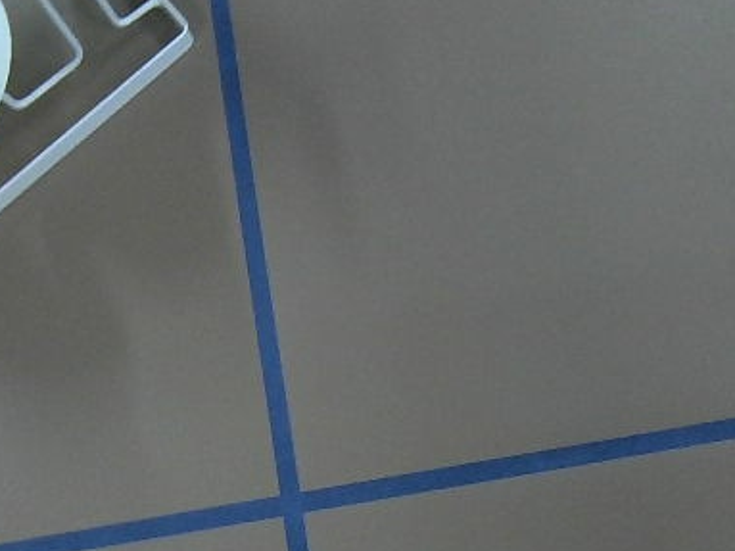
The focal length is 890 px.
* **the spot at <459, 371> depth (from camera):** 43.1 centimetres
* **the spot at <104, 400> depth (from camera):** 43.1 centimetres
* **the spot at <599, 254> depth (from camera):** 44.3 centimetres
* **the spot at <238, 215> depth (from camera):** 45.1 centimetres
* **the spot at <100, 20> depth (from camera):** 47.0 centimetres
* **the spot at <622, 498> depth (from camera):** 41.6 centimetres
